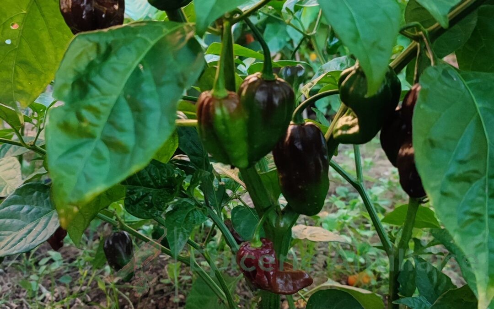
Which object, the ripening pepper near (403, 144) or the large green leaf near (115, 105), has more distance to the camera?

the ripening pepper

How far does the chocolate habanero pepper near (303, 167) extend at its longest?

approx. 4.8 cm

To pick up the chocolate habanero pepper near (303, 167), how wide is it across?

approx. 2.7 cm

